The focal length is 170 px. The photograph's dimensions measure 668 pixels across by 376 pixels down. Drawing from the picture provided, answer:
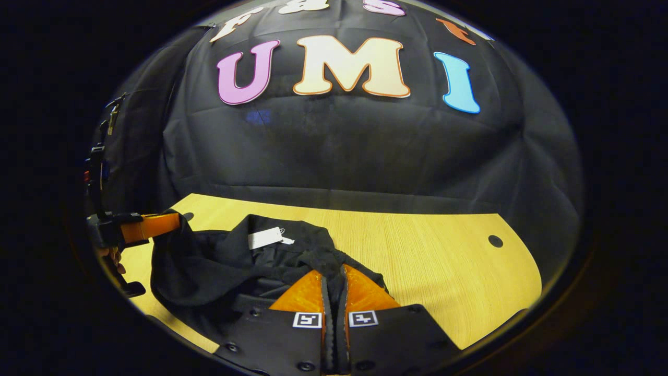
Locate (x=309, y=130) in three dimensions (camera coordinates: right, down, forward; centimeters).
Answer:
(-6.1, -26.2, 49.1)

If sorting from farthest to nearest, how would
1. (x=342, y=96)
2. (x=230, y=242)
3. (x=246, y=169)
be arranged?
(x=246, y=169)
(x=342, y=96)
(x=230, y=242)

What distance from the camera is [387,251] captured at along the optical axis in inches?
11.13

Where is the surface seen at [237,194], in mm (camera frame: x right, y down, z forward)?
(-373, -48, 630)

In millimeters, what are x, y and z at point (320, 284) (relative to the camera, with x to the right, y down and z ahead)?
(-6, 64, 110)

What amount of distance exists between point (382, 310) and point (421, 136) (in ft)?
1.825

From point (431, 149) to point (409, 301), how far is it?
507mm

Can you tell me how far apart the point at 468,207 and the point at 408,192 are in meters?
0.322

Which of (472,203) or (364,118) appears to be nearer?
(364,118)

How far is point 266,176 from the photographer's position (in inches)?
23.07

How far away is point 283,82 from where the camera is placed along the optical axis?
0.408 m

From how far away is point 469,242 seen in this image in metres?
0.275

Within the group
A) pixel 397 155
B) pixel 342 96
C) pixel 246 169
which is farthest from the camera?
pixel 246 169

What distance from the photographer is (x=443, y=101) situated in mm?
365

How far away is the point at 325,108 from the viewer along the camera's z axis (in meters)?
0.450

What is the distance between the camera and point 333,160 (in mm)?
535

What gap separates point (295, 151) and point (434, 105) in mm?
494

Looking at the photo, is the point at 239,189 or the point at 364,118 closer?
the point at 364,118

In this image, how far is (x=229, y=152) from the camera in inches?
21.50

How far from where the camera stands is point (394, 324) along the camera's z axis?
5.6cm

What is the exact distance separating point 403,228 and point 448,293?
7.41 inches

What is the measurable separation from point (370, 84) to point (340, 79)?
9.1 cm
